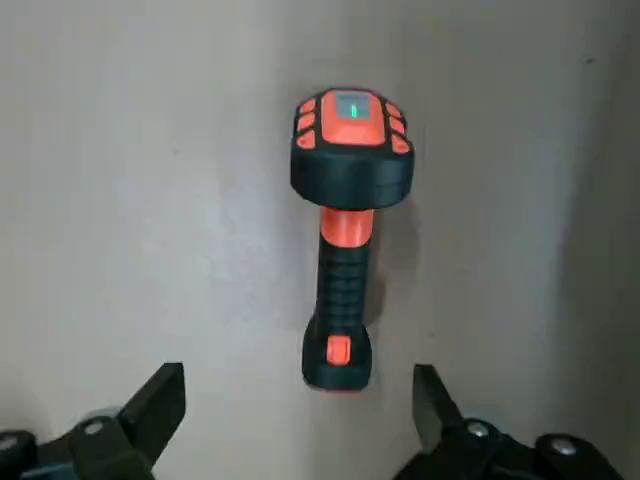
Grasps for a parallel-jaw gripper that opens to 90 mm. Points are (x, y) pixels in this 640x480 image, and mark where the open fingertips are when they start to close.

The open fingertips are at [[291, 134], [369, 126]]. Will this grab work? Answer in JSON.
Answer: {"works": false, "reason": "finger_hits_object"}

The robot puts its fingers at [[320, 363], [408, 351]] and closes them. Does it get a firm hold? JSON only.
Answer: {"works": false, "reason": "finger_hits_object"}

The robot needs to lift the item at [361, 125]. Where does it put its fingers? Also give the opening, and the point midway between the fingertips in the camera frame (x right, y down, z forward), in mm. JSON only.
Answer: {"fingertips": [[303, 240], [383, 241]], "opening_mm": 55, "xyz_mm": [15, -3, 271]}

